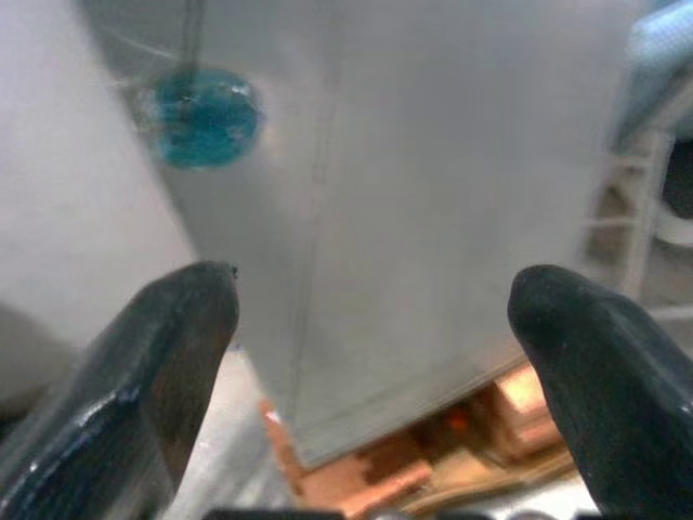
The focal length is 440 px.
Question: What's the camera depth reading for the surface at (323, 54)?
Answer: 31.1 cm

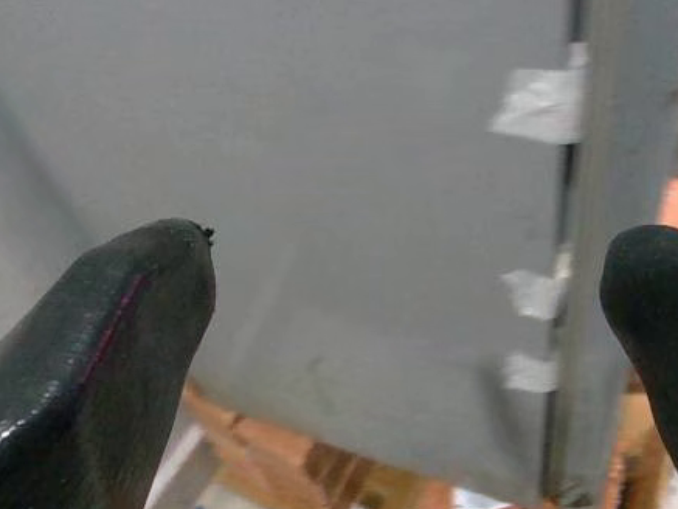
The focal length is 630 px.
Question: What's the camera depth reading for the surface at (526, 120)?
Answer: 27.6 cm

